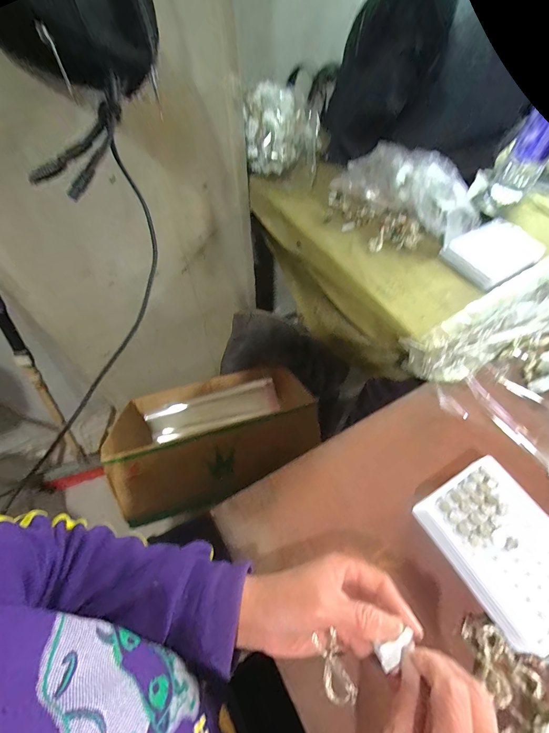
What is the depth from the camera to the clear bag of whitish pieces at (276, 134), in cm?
58.8
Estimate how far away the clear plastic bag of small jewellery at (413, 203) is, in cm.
52.3
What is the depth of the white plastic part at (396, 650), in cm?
22.1
